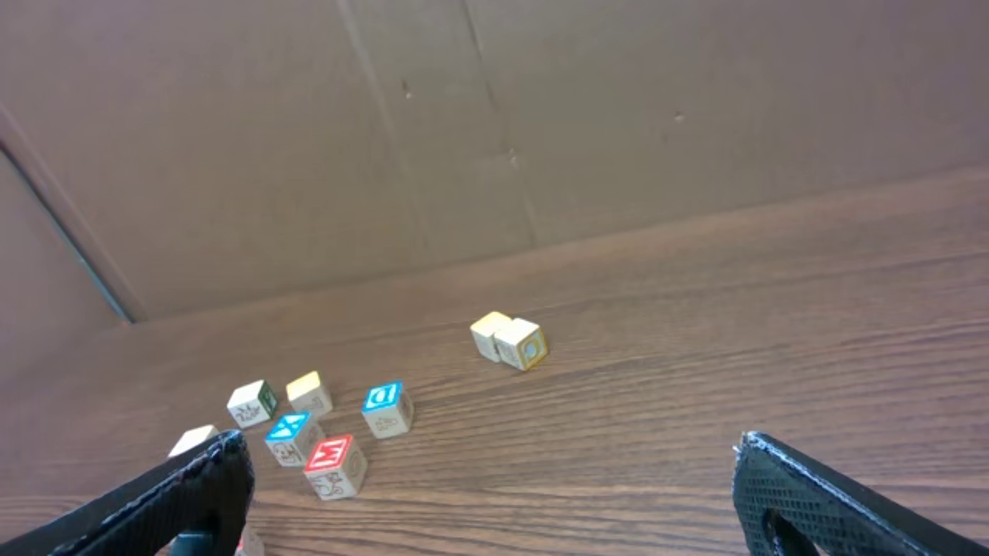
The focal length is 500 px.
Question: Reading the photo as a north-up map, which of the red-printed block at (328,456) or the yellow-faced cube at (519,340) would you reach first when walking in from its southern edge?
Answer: The red-printed block

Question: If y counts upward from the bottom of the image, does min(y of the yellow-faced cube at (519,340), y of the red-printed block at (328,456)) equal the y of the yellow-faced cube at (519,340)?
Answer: No

